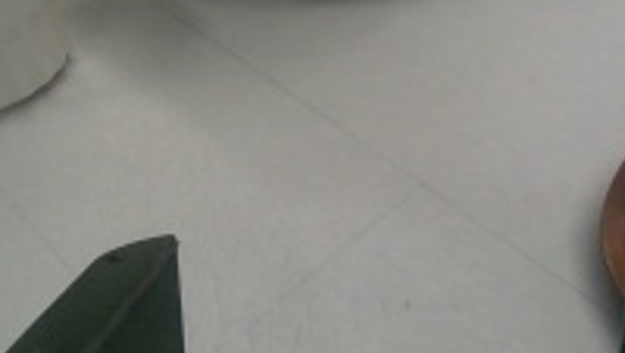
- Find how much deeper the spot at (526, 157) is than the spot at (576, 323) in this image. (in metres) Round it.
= 0.04
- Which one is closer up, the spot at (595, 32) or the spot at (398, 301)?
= spot at (398, 301)
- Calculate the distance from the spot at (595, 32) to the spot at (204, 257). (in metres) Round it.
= 0.16
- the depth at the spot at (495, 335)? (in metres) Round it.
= 0.17
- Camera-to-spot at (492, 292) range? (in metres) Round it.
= 0.18
